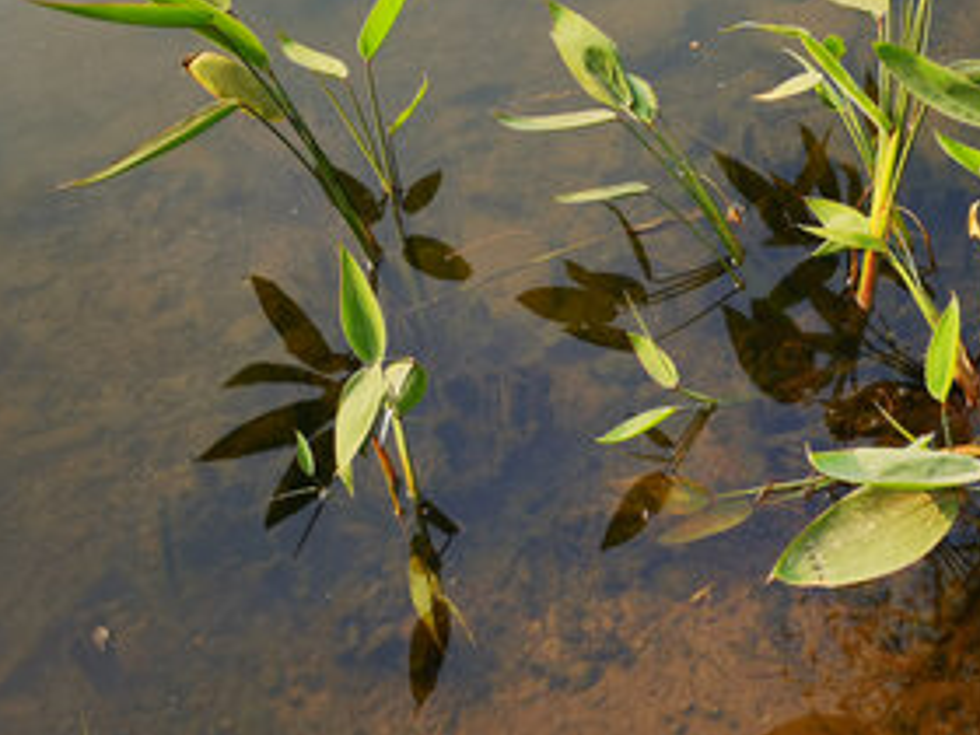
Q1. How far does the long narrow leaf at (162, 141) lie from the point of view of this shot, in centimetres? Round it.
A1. 104 cm.

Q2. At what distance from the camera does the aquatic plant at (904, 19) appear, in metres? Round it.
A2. 1.11 m.

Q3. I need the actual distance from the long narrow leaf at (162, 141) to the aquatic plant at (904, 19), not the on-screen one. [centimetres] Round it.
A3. 58 cm.

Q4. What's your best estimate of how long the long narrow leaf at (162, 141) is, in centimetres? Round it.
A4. 14 cm.

